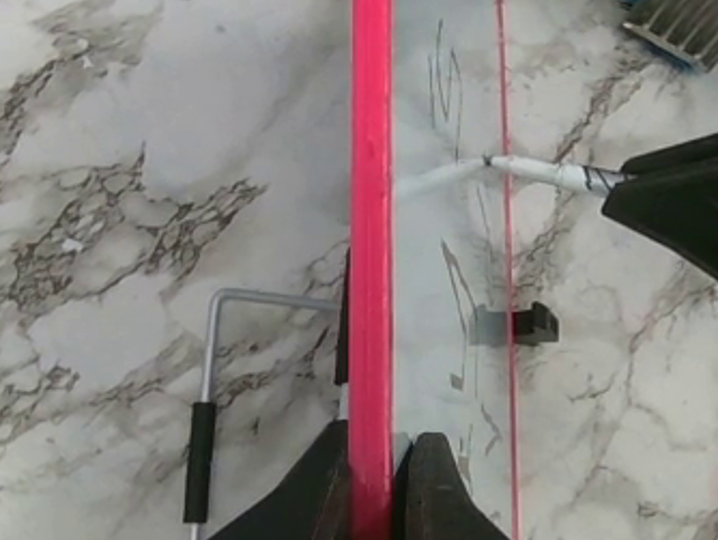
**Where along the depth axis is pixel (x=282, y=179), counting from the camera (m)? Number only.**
0.416

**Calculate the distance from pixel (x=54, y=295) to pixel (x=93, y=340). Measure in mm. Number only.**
25

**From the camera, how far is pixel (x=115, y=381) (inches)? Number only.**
14.4

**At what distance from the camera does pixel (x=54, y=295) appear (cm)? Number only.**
36.8

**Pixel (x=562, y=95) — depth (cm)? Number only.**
48.6

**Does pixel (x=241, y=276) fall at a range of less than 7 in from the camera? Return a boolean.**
False

